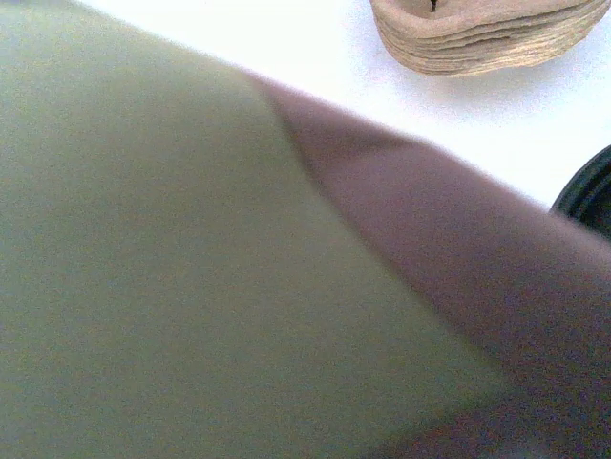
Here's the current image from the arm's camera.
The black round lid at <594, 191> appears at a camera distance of 10cm.
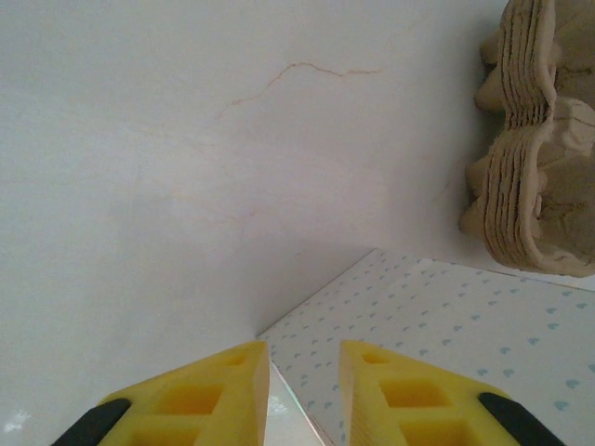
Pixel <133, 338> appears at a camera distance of 21cm.
